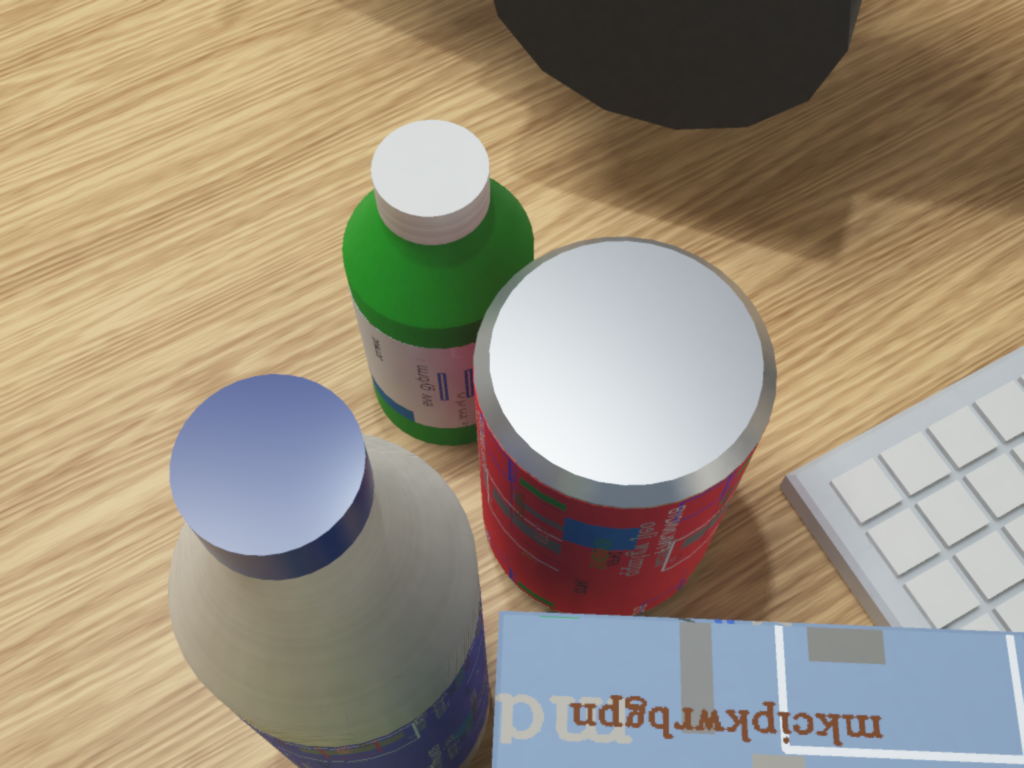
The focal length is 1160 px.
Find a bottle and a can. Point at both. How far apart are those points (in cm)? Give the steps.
Bottle: pixel (331, 587), depth ≈ 19.4 cm
Can: pixel (615, 419), depth ≈ 27.2 cm
Offset in the image plane ≈ 6.0 cm
Depth offset = 27.2 − 19.4 = 7.8 cm
Total distance = √(offset in the image plane² + depth offset²) = √(6.0² + 7.8²) = 9.8 cm
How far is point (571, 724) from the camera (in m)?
0.18
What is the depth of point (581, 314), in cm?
28.5
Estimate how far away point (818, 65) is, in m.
0.33
